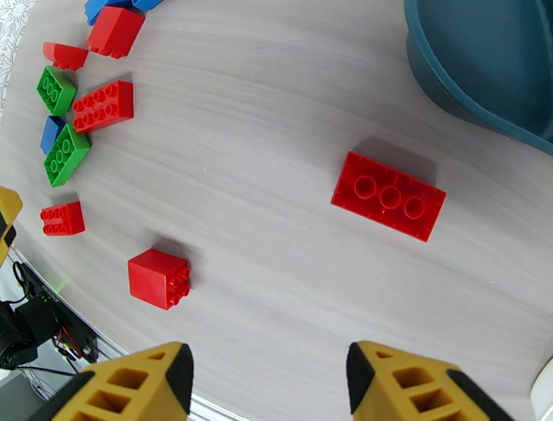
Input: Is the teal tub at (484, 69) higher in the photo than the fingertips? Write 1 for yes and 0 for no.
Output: 1
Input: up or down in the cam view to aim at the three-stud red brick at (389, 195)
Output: up
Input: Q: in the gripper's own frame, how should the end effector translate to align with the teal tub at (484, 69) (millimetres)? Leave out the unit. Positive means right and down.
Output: [137, -108]
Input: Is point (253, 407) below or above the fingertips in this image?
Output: below
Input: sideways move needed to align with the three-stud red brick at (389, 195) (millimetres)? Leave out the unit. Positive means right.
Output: 62
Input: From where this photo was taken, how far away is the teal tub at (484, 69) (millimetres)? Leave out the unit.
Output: 132
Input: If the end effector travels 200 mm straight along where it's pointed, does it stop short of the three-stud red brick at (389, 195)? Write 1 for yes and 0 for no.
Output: 0
